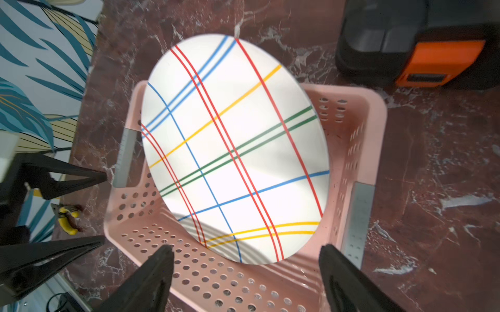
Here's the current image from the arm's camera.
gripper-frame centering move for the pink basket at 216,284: left by 38 millimetres, then down by 148 millimetres
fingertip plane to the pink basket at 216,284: 66 millimetres
